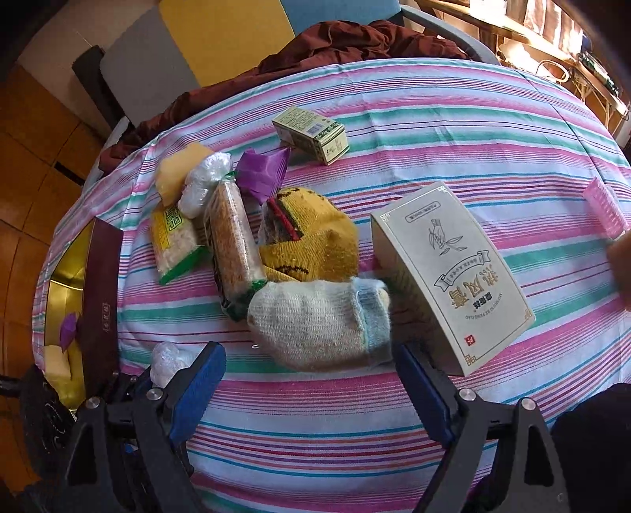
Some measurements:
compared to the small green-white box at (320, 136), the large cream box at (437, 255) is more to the right in this shot.
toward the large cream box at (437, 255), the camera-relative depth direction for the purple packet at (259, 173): closer
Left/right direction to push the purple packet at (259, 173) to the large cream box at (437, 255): right.
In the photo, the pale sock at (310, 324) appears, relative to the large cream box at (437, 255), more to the left.
